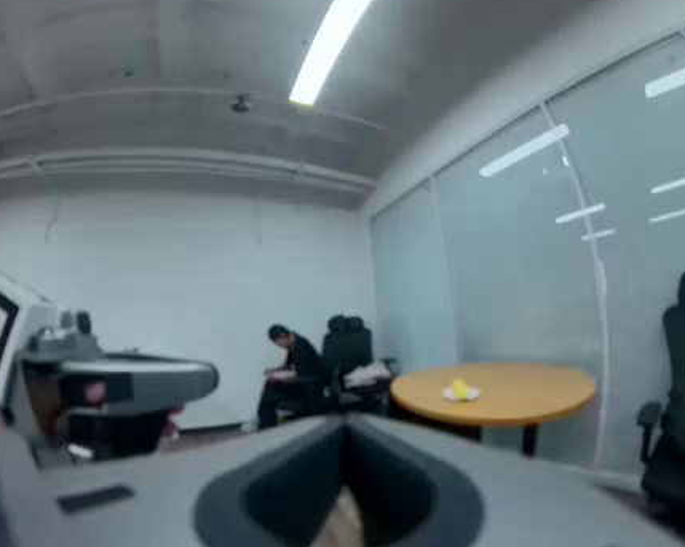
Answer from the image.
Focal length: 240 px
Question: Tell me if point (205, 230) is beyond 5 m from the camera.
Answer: no

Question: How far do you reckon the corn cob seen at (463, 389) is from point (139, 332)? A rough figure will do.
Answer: roughly 2.9 m

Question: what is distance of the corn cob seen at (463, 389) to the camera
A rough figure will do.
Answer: roughly 0.8 m

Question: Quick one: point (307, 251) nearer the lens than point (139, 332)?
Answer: no

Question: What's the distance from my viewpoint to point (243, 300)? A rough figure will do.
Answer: roughly 2.6 m

